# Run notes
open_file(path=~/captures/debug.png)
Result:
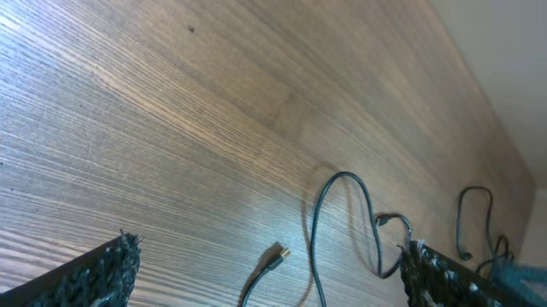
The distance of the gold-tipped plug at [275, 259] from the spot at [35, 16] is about 308 mm.
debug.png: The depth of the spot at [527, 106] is 571 mm.
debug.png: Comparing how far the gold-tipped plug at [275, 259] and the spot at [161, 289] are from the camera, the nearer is the spot at [161, 289].
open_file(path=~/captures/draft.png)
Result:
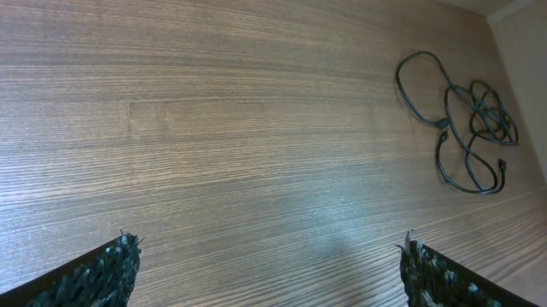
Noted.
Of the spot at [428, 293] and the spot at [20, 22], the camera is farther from the spot at [20, 22].
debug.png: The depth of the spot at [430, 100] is 477 mm.
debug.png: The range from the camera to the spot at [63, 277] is 63 mm.
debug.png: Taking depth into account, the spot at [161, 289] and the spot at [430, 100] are 490 mm apart.
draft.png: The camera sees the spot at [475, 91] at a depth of 666 mm.
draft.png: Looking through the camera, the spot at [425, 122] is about 547 mm away.
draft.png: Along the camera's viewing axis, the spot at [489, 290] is 61 mm out.
